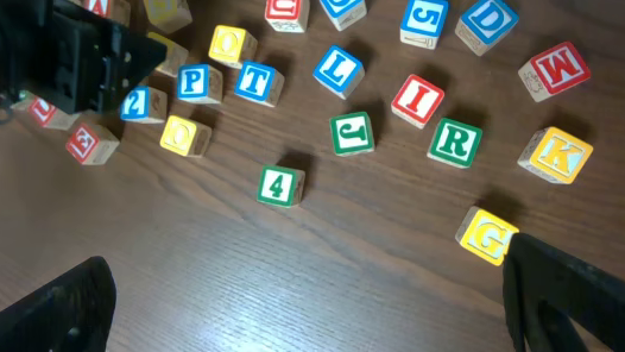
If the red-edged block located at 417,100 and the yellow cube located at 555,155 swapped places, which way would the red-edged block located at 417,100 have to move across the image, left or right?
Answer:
Right
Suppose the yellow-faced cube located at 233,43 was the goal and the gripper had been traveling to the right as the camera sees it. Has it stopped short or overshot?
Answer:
Overshot
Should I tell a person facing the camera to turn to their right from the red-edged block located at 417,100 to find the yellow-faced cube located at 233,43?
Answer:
Yes
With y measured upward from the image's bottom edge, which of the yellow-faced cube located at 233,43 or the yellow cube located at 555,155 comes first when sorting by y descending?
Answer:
The yellow-faced cube
